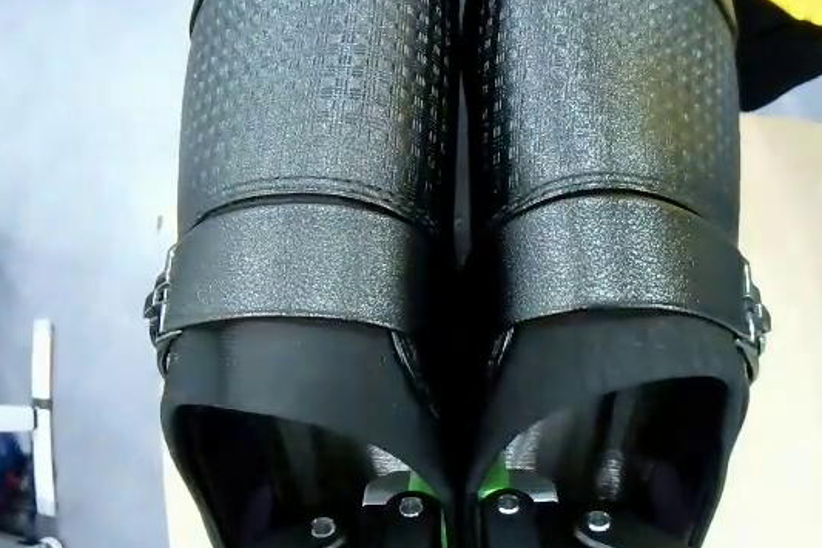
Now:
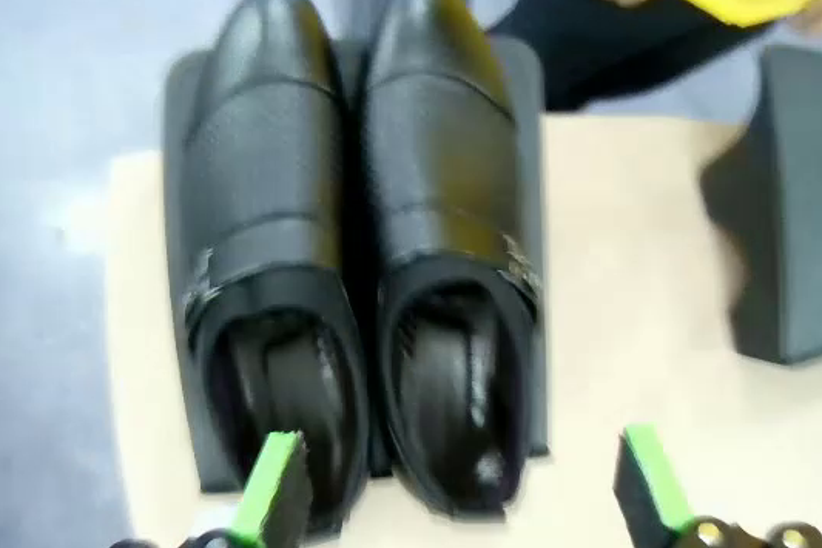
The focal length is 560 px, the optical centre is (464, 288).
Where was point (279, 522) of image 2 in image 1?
on the gripper
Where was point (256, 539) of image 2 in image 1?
on the gripper
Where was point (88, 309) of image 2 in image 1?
hidden
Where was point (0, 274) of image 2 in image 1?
[93, 258]
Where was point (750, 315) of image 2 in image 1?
out of view
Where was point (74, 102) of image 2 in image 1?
[178, 92]
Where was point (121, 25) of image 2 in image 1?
hidden
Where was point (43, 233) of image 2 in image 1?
[140, 221]
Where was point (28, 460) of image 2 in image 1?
[105, 446]
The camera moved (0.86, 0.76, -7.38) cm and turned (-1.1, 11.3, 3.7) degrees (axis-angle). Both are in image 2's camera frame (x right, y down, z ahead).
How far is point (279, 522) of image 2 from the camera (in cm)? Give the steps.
Same point in image 1: it moves with the camera, so can't triangulate
Depth by eye ≈ 11.0 cm
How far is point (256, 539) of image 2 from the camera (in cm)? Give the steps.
Same point in image 1: it moves with the camera, so can't triangulate
Depth by eye ≈ 9.8 cm
